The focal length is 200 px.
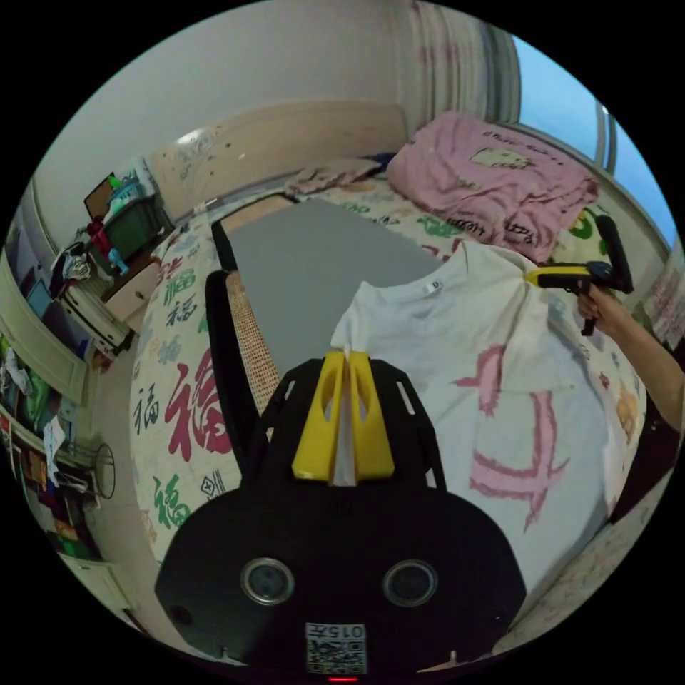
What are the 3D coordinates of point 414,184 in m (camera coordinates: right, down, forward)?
(0.362, -0.846, 0.786)

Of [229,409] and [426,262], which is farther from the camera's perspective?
[426,262]

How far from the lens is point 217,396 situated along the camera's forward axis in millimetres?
353

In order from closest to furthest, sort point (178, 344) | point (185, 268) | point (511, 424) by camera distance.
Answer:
point (511, 424)
point (178, 344)
point (185, 268)

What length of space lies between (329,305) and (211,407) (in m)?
0.347

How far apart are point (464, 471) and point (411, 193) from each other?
1178 millimetres

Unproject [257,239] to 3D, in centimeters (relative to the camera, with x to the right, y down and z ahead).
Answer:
(-36.8, -46.3, 72.6)

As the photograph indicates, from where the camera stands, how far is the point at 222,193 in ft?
3.805

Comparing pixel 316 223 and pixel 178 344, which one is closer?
pixel 178 344

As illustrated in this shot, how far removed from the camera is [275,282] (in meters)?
0.547

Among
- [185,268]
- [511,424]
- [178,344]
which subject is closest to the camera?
[511,424]

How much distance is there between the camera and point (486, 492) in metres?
0.231

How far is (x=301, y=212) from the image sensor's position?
0.840 m

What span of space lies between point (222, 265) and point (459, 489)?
959 millimetres

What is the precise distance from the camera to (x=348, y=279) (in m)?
0.522

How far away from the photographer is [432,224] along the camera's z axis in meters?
0.700

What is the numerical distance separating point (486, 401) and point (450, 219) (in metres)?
0.797

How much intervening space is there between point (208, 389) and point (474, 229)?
3.366 feet

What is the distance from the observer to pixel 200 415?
344mm

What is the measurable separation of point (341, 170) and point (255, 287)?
3.747 feet

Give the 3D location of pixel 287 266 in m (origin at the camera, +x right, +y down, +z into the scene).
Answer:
(-0.180, -0.260, 0.586)

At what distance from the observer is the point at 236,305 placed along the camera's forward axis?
51.1 cm

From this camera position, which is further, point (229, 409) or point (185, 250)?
point (185, 250)
